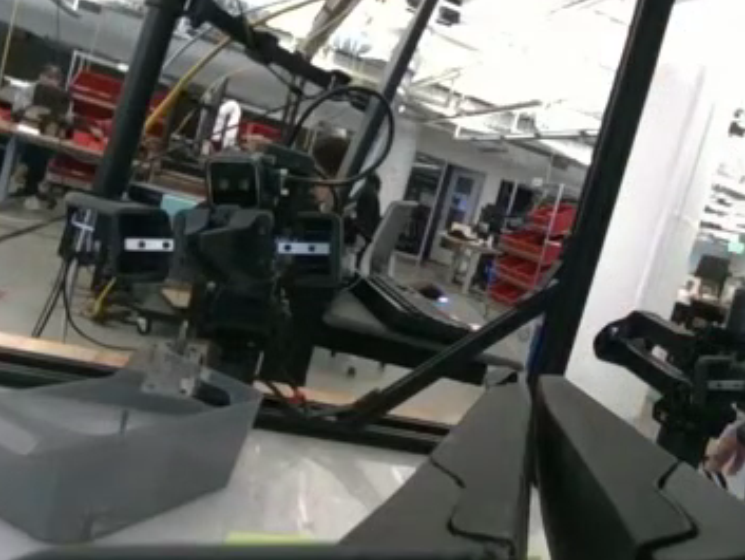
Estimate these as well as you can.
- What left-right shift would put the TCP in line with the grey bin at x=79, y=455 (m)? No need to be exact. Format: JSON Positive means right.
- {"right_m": -0.23}
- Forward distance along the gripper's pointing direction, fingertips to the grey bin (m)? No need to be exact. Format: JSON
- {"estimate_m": 0.23}
